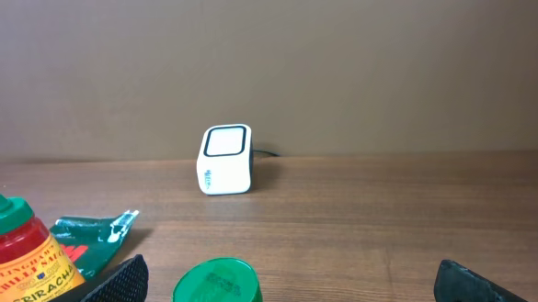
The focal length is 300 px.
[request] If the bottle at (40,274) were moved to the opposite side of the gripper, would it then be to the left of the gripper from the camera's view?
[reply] no
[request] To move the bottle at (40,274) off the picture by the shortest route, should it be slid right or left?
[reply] left
